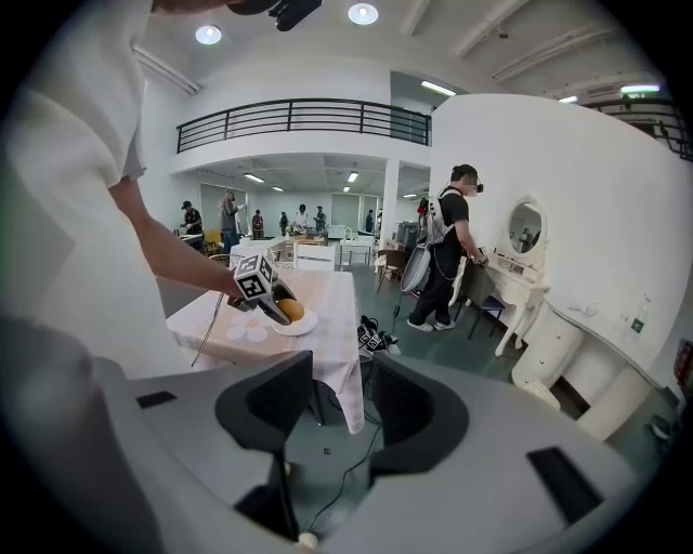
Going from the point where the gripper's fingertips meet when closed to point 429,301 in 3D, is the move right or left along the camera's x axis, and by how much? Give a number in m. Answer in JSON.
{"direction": "right", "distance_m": 0.814}

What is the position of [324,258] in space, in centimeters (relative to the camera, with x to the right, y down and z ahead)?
(-17.8, -13.5, 130.6)

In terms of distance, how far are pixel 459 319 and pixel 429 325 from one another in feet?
1.810

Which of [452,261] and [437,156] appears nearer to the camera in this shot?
[452,261]

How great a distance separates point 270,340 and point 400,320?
1.643m

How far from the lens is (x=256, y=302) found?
14.99 inches

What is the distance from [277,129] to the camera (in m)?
2.617

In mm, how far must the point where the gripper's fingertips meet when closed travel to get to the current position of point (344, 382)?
355

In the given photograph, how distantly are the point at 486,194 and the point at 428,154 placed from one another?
187.8 centimetres

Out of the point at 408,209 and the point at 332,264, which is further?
the point at 408,209

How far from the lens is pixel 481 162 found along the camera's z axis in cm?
169.4

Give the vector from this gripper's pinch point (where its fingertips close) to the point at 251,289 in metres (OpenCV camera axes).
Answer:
(-0.206, -0.020, 0.231)

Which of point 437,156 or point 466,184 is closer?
point 466,184

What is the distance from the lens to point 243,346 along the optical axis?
0.397 m

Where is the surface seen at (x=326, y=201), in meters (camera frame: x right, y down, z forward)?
(-0.651, -2.386, 5.058)

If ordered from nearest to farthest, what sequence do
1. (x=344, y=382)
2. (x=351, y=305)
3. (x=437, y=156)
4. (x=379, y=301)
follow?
(x=344, y=382), (x=351, y=305), (x=379, y=301), (x=437, y=156)

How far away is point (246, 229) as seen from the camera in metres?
4.758

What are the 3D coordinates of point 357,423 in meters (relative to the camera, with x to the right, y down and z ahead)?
(0.039, 0.513, 0.447)

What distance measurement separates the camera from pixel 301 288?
30.65 inches

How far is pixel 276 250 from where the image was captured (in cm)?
229.6

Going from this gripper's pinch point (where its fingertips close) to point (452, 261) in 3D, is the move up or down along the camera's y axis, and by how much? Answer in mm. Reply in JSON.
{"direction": "up", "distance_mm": 170}

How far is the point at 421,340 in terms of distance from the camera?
4.892 feet

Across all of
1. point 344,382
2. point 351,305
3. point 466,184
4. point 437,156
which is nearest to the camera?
point 344,382

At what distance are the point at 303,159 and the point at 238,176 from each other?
8.986 ft

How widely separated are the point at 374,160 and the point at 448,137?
178.0 centimetres

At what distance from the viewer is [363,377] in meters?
1.096

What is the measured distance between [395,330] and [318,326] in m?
1.349
